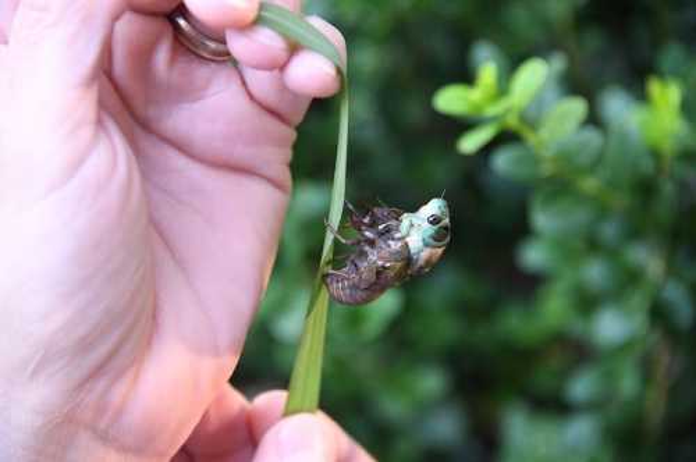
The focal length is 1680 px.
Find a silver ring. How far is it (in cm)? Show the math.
Location: (196, 38)
Edges: (170, 14), (228, 60)
Apparent span = sqrt((228 - 170)^2 + (60 - 14)^2) = 74 px
Actual span: about 1.8 cm
Distance = focal length * actual span / apparent span = 1680 * 1.8 / 74 = 40.9 cm
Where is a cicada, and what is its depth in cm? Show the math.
Location: (389, 249)
Edges: (329, 290), (448, 209)
Apparent span = sqrt((448 - 329)^2 + (290 - 209)^2) = 144 px
Actual span: about 3.4 cm
Distance = focal length * actual span / apparent span = 1680 * 3.4 / 144 = 39.7 cm
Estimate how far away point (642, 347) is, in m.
0.491
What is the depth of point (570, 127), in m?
0.427
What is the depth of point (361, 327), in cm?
49.5
